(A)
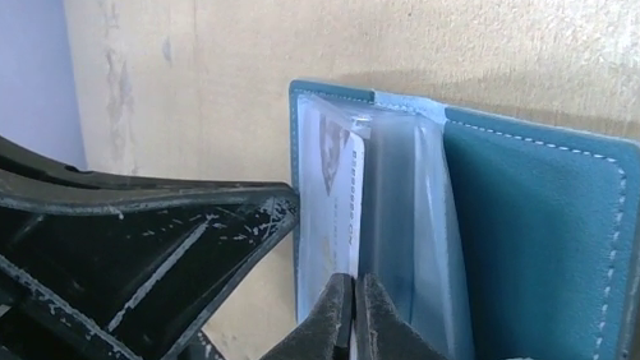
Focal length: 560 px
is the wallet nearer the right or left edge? right
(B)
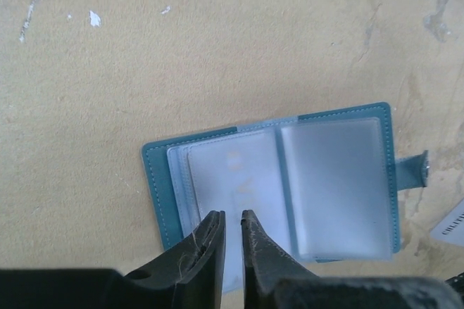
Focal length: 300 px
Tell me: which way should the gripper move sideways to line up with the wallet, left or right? right
